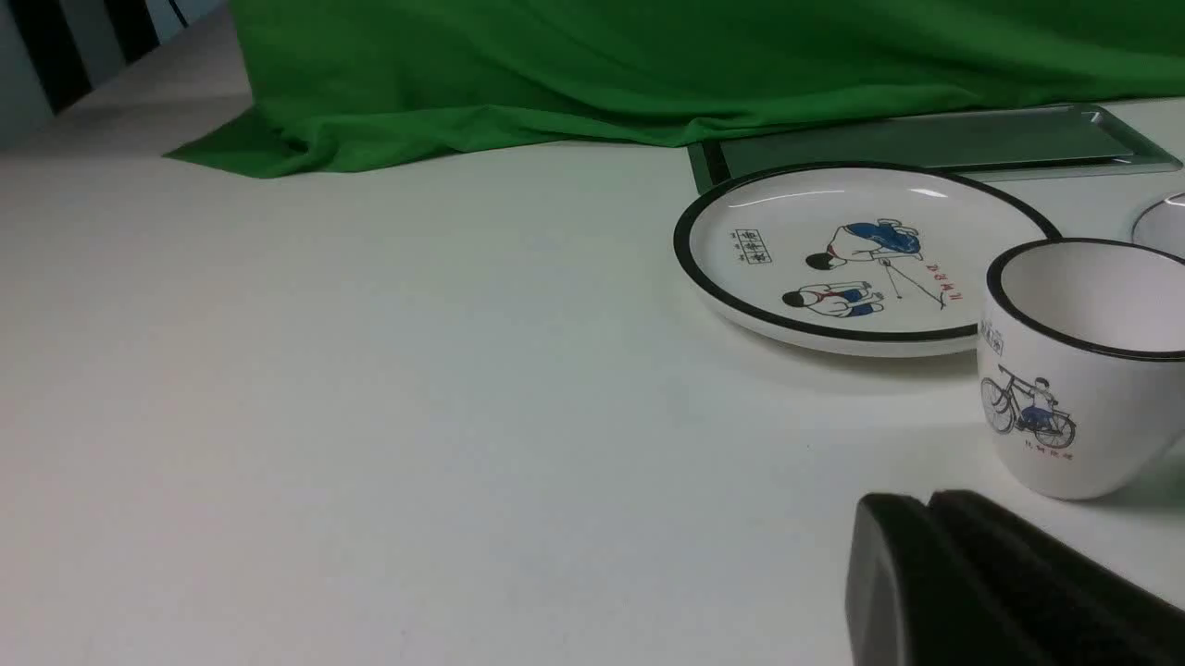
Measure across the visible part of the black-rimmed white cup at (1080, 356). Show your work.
Physical size ~ 9.4 cm
Edges: (1080, 238), (1080, 499)
Apparent size = 499 - 238 = 261 px
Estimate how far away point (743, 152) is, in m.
0.57
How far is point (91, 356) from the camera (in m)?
0.42
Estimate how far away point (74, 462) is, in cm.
35.2
